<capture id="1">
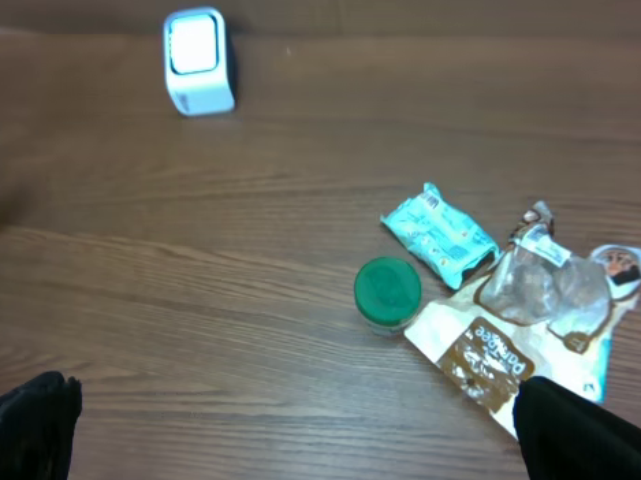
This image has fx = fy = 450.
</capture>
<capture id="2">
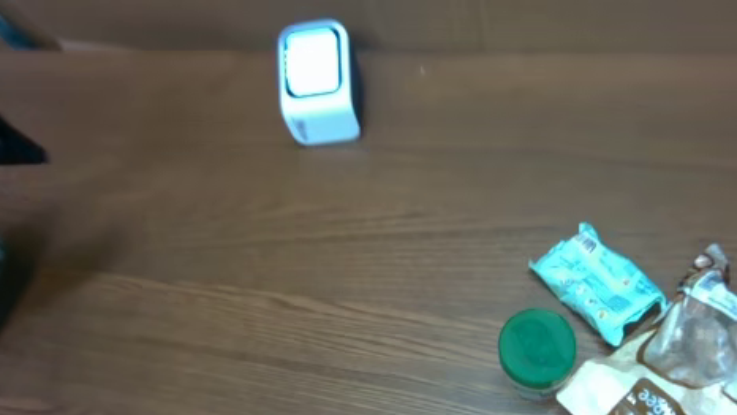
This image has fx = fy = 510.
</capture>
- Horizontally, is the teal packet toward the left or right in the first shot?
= right
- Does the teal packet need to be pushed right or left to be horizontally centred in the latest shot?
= left
